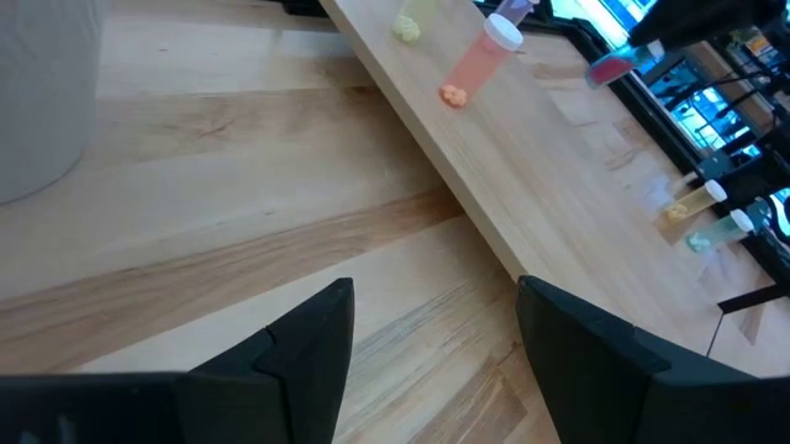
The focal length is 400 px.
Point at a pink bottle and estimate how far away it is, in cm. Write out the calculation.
Pixel: (500, 38)
Endpoints: (442, 97), (511, 24)
Span in the image = √((511 - 442)² + (97 - 24)²) = 100 px
True span ≈ 6.5 cm
Distance = focal length × true span / span in the image = 400 × 6.5 / 100 = 26.0 cm
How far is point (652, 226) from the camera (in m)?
0.354
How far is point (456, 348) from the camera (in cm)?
24.1
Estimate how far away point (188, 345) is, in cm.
17.3
